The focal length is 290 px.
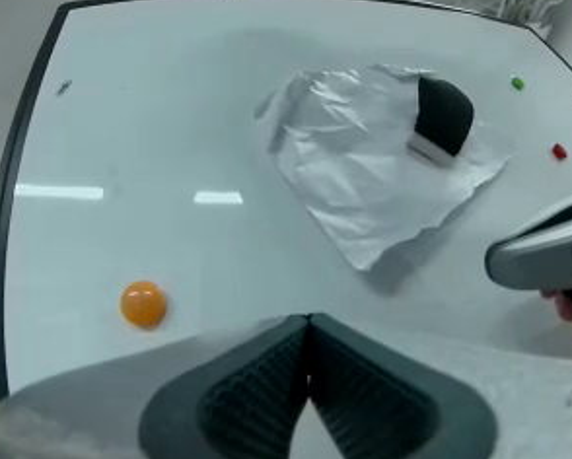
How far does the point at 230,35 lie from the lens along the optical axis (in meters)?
0.325

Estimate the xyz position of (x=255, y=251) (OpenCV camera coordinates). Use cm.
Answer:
(-2.3, 1.7, 22.7)

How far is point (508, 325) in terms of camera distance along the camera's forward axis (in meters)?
0.234

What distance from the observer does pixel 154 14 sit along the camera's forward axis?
1.068 ft

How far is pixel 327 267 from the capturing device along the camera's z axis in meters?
0.231

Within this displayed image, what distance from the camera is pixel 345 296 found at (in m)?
0.224

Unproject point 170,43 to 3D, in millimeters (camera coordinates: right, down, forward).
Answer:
(-149, -226, 303)

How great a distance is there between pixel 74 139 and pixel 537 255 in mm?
363

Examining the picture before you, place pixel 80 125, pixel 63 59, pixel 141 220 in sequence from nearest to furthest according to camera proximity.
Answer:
pixel 141 220 < pixel 80 125 < pixel 63 59

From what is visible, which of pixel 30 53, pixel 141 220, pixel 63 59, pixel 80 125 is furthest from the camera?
pixel 30 53

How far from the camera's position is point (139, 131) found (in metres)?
0.250

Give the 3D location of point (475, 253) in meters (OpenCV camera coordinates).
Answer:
(0.180, 0.030, 0.257)

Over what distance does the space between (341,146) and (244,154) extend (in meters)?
0.094

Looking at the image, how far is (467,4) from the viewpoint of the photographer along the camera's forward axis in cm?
244.1

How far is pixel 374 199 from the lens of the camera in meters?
0.250

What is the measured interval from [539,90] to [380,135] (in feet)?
1.553

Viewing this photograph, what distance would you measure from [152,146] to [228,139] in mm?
70

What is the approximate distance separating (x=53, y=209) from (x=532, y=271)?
33.6 centimetres

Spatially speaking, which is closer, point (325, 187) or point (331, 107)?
point (325, 187)

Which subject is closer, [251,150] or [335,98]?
[251,150]

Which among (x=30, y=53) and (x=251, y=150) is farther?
(x=30, y=53)

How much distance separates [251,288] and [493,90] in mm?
491

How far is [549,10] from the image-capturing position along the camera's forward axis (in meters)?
2.004
